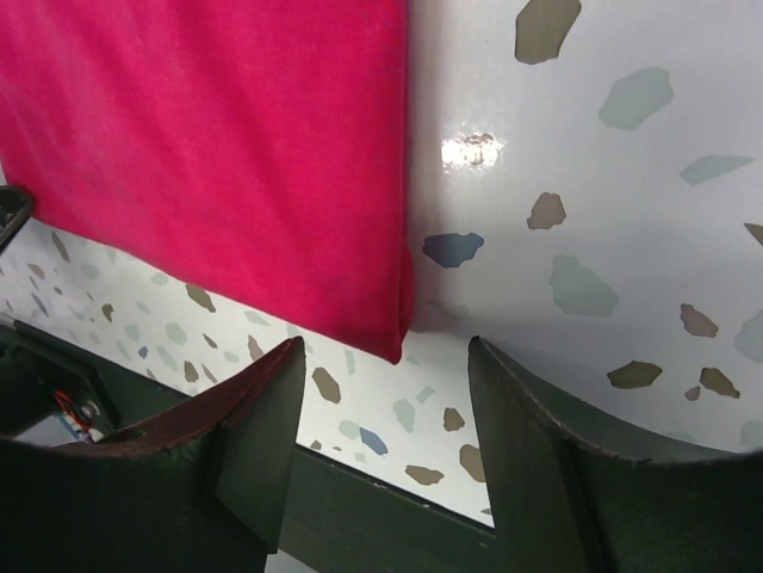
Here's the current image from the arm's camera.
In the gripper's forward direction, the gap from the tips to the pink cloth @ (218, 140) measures 5 cm.
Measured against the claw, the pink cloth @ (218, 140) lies left.
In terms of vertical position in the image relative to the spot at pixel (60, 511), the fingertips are further up.
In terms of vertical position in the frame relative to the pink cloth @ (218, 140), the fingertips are further down.
